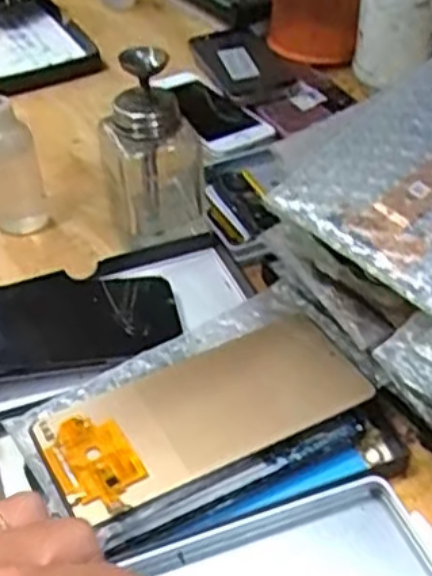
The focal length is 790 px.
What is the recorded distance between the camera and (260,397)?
38.2cm

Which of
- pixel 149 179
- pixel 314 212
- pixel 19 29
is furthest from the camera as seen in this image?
pixel 19 29

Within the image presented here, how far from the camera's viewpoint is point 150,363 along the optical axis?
41.2 centimetres

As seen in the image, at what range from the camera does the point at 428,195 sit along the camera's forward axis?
1.130 ft

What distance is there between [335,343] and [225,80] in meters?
0.300

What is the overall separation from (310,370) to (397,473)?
0.065 m

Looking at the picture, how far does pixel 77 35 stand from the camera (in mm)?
709

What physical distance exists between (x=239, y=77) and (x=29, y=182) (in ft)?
0.663

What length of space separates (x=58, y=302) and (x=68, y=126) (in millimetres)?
213

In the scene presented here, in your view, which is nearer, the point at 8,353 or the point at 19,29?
the point at 8,353

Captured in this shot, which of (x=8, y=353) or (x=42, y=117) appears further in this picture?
(x=42, y=117)

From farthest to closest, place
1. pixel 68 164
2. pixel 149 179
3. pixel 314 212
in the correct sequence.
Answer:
pixel 68 164 > pixel 149 179 > pixel 314 212

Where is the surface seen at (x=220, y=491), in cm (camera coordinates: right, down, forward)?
(0.2, 9.3, 35.4)

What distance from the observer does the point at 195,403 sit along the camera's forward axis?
38.1 cm

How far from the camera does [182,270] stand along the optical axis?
493 mm

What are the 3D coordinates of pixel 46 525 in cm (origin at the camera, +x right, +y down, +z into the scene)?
(-6.2, 8.6, 28.0)

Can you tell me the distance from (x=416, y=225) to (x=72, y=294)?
0.714 feet

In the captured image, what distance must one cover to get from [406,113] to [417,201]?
0.171 ft

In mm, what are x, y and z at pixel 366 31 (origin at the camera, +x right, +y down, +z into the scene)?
(109, -183, 602)

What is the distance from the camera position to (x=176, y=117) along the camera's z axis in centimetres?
46.4

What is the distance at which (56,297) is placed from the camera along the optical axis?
46.7cm

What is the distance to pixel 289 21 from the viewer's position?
675mm

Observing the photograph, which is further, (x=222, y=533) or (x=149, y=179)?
(x=149, y=179)
